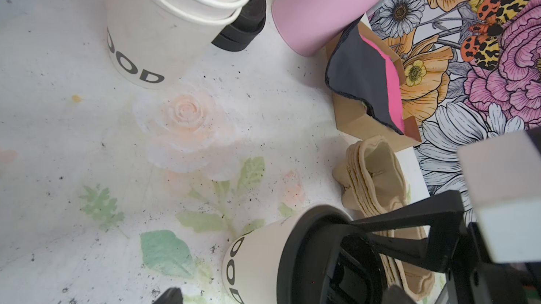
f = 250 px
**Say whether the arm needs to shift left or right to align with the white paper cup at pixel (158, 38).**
From what I can see, left.

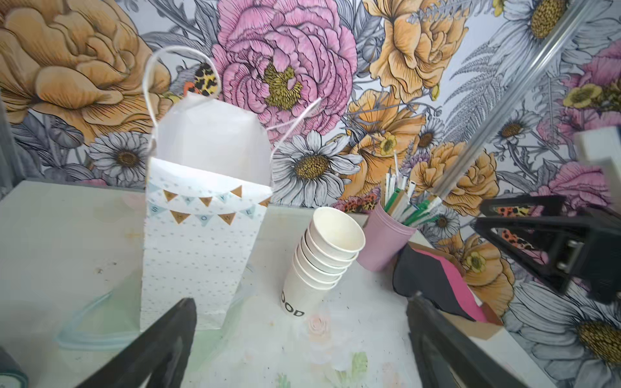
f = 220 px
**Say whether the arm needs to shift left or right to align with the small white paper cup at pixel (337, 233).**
From what I can see, right.

